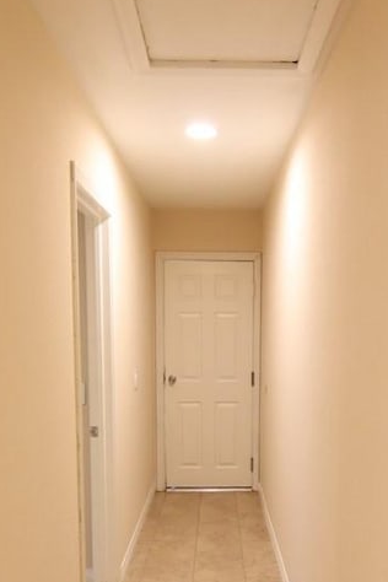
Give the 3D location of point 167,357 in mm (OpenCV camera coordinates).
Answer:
(-226, 610, 4532)

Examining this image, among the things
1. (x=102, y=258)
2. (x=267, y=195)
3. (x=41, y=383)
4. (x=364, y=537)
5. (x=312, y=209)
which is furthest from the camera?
(x=267, y=195)

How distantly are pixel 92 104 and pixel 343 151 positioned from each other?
1234mm

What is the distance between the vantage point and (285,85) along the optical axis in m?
2.21

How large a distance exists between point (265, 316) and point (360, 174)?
2.68 m

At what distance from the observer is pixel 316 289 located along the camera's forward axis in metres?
2.08

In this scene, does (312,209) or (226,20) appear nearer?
(226,20)

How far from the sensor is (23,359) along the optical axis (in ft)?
4.98

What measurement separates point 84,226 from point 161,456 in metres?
2.47

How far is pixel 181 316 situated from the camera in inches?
179

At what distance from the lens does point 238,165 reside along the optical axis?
132 inches

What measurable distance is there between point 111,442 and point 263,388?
1.79 meters

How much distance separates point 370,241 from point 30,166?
39.9 inches

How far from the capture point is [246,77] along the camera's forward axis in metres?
2.16

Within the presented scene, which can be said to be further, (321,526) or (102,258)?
(102,258)

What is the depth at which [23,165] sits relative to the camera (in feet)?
5.29

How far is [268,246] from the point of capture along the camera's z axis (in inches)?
159

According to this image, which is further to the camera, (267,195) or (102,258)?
(267,195)

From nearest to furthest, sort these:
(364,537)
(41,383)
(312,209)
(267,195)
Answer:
(364,537) < (41,383) < (312,209) < (267,195)

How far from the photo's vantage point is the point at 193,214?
4.59 metres

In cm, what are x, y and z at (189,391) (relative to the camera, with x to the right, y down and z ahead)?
(-3, 91, 453)

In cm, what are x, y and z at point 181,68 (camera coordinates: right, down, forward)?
(-4, -79, 211)

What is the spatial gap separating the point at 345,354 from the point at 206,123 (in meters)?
1.52
